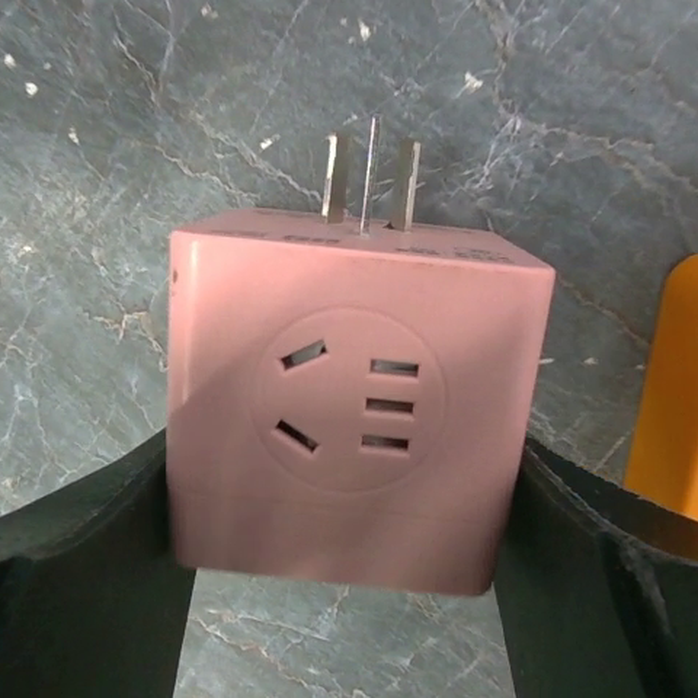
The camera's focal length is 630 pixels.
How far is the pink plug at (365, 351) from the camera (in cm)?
9.8
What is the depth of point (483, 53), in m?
0.138
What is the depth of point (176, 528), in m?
0.105
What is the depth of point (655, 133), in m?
0.141
